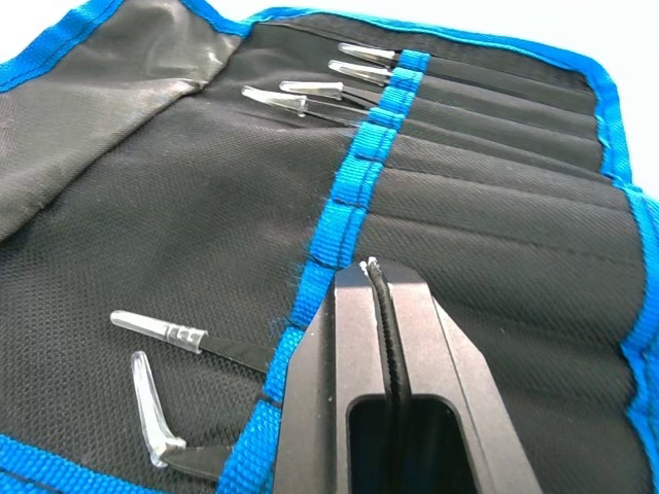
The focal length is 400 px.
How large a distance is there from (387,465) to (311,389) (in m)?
0.017

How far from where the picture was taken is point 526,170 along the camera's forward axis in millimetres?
135

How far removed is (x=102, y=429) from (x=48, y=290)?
41mm

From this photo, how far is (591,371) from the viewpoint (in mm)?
98

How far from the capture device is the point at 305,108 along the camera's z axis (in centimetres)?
16.1

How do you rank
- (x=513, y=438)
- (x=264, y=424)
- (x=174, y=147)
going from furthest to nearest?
(x=174, y=147)
(x=264, y=424)
(x=513, y=438)

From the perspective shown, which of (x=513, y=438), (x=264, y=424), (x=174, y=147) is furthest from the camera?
(x=174, y=147)

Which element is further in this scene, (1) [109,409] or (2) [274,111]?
(2) [274,111]

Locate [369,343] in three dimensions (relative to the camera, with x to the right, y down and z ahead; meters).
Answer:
(0.007, 0.016, 0.066)

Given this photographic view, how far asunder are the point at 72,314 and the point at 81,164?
0.162 feet

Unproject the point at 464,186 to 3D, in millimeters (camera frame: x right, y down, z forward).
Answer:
(43, -19, 125)

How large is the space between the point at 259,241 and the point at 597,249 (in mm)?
94

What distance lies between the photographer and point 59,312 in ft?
0.337

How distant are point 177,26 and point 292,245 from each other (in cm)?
13.1

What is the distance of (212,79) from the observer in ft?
0.583

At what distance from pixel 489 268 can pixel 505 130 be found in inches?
3.18

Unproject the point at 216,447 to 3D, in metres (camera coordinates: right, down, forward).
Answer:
(-0.024, 0.043, 0.086)

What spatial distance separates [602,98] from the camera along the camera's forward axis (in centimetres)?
17.6

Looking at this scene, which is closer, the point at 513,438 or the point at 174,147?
the point at 513,438

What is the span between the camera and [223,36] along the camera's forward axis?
19.0 centimetres

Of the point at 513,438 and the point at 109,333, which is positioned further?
the point at 109,333

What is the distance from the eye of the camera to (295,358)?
0.222ft

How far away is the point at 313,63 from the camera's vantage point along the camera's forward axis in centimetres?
18.6
